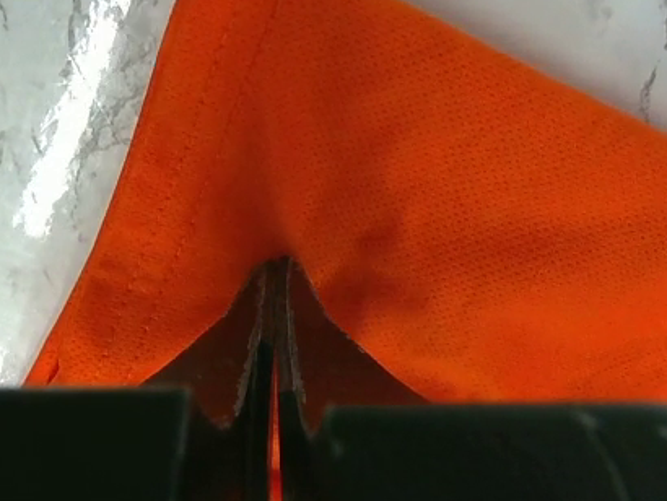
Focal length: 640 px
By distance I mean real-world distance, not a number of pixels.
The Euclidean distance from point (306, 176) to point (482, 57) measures 4 centimetres.
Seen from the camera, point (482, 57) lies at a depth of 13 centimetres.
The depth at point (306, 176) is 14 centimetres.
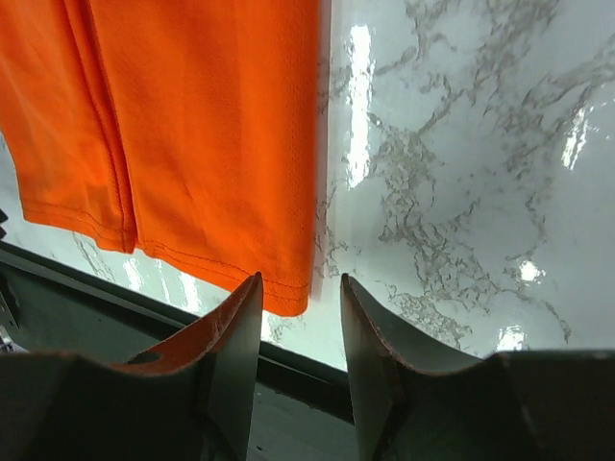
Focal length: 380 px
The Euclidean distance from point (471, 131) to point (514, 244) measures 4 centimetres.
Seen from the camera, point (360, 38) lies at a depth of 12 centimetres.
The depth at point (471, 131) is 12 centimetres.
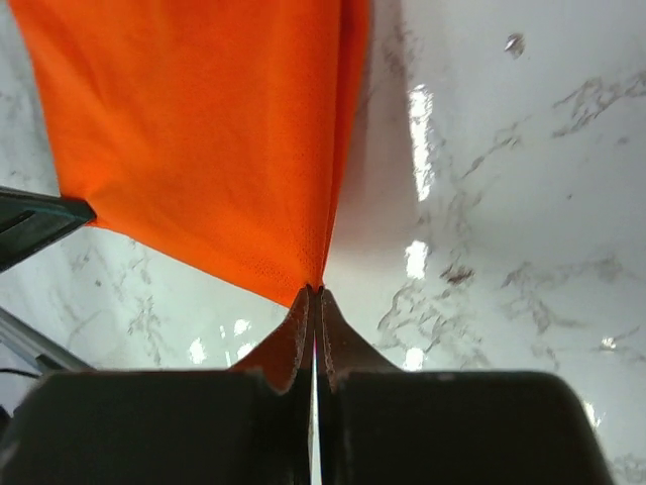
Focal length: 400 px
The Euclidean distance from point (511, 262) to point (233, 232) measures 13 centimetres.
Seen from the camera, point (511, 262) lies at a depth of 15 centimetres.
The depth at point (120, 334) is 38 centimetres.
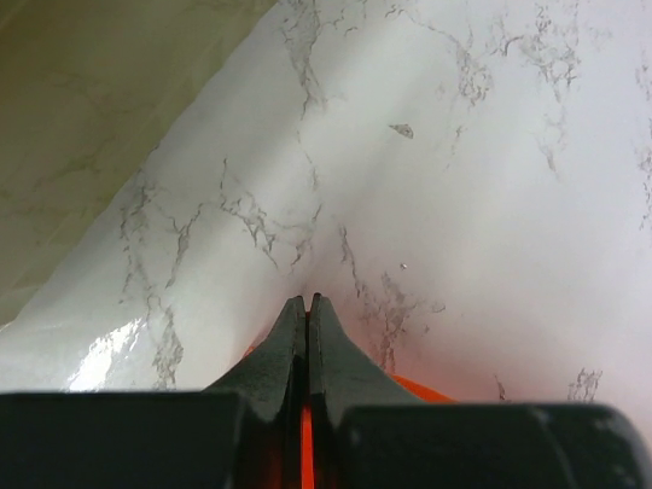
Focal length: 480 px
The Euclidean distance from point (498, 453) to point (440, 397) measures 20 centimetres.
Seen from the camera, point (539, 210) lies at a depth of 23 centimetres.
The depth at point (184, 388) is 20 centimetres.
